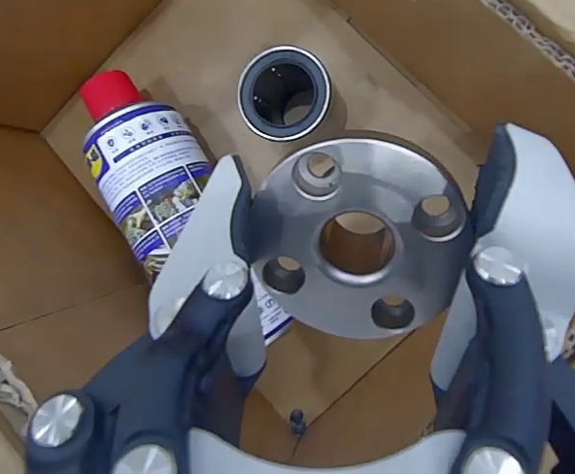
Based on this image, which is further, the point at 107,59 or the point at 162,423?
the point at 107,59

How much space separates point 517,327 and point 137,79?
32.9cm

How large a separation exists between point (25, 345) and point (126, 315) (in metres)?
0.07

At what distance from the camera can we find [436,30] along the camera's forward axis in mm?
192

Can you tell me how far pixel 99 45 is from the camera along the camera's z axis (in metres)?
0.33

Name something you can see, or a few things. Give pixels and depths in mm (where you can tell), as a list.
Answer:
- bearing ring (282, 91)
- metal flange (355, 289): 121 mm
- spray can (141, 163): 270 mm

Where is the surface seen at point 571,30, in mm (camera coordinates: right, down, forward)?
(86, -62, 125)

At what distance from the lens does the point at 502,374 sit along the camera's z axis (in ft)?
0.24

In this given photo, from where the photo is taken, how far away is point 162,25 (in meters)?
0.33

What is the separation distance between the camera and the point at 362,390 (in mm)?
295

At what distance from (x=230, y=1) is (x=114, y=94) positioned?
0.11 meters

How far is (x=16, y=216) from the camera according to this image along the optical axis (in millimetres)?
274

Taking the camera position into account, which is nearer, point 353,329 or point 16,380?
point 353,329

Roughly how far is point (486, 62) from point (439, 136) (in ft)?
0.37

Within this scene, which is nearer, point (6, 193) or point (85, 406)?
point (85, 406)

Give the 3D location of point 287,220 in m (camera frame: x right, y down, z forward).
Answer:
(-0.001, -0.004, 0.115)

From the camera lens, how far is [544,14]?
12.7 cm

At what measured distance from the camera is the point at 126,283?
310mm
